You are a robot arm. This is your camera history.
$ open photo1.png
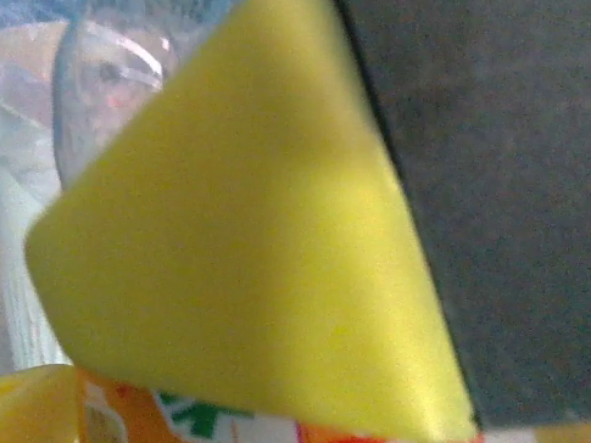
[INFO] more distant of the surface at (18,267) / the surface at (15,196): the surface at (18,267)
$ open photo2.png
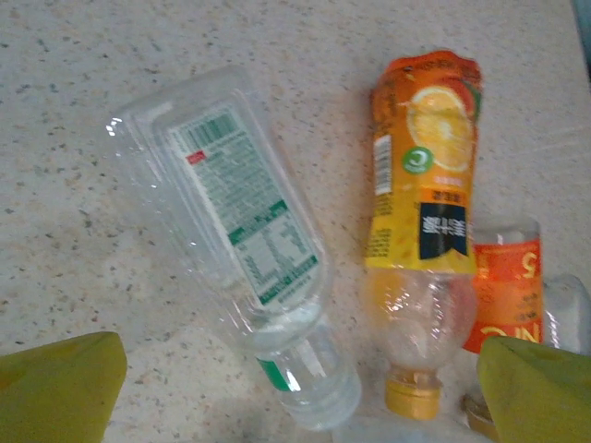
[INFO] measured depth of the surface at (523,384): 2.9in
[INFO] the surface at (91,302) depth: 6.1in
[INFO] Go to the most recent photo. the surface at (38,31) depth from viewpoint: 5.9in
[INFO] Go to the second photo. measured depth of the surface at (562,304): 10.3in
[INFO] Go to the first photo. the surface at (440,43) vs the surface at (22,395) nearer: the surface at (440,43)
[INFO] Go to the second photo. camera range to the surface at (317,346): 6.5in
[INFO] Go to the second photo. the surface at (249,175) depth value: 5.1in
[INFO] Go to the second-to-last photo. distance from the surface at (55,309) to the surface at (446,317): 1.6in
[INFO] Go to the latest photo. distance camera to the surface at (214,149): 4.8in
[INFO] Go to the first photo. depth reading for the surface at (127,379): 1.8in
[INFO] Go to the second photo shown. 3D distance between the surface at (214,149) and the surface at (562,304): 10.9in
